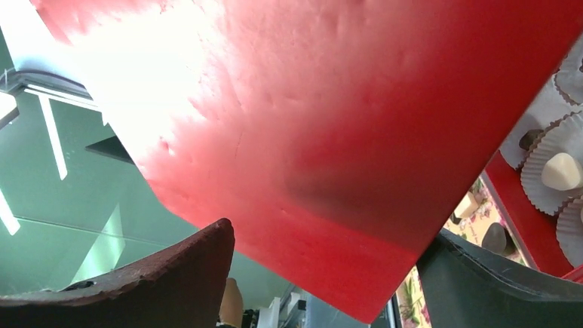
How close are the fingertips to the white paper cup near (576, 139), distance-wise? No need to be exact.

approx. 25 cm

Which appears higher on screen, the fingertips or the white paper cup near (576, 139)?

the white paper cup near (576, 139)

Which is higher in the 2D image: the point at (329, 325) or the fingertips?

the fingertips

